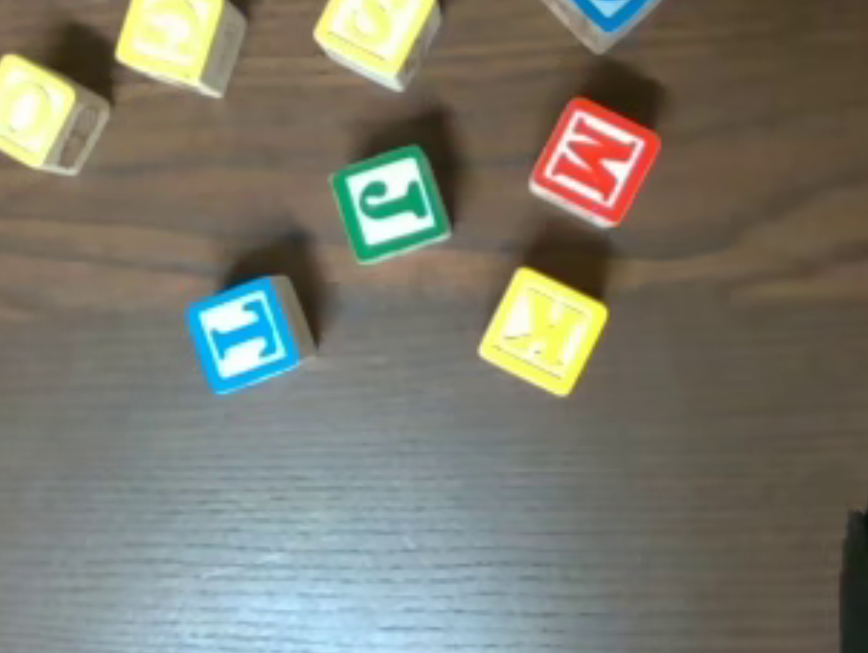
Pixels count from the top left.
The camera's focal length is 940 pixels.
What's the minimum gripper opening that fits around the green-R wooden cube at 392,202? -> 3.1 cm
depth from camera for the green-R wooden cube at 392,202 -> 29.0 cm
